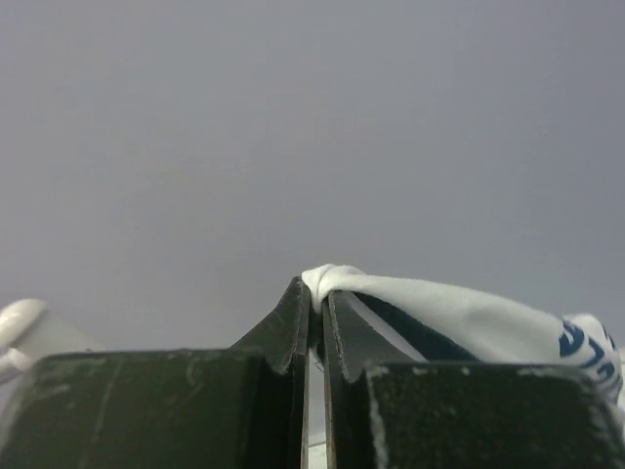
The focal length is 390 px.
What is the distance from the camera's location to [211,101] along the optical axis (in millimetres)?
398

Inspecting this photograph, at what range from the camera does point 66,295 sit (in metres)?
0.59

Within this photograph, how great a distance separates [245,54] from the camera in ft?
1.22

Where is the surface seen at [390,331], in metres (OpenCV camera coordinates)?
(0.023, 0.030, 0.126)

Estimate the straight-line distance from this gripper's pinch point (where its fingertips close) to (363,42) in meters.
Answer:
0.29

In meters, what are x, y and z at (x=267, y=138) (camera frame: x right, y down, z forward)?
(-0.058, -0.111, 0.418)

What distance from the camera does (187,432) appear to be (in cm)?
3.0

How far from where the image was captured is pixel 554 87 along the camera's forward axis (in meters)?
0.37

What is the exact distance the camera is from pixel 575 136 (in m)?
0.39

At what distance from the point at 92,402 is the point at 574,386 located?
4.0 centimetres

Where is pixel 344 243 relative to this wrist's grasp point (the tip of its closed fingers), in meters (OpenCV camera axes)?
(0.032, -0.014, 0.344)

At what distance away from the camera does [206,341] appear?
630mm

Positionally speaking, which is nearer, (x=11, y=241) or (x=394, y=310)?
(x=394, y=310)

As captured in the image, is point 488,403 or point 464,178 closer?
point 488,403

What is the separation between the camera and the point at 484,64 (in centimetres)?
36.1

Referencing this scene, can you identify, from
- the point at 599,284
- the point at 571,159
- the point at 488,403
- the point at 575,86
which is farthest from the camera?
the point at 599,284

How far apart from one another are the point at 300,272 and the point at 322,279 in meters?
0.40

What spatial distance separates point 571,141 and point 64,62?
0.53m

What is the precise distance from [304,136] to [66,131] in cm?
26.8

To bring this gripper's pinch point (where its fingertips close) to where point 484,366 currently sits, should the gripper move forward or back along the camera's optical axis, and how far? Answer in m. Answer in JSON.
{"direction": "back", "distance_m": 0.116}

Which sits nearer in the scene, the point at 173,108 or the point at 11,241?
the point at 173,108

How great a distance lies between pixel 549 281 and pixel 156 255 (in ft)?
1.75

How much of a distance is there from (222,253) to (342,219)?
17.2 centimetres

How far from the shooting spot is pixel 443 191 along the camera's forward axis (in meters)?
0.44

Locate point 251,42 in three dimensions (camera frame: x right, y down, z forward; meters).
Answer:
(-0.066, -0.189, 0.364)

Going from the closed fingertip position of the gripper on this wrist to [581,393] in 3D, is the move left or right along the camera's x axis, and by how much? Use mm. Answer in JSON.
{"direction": "right", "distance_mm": 23}

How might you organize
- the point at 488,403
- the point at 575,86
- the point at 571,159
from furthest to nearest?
1. the point at 571,159
2. the point at 575,86
3. the point at 488,403
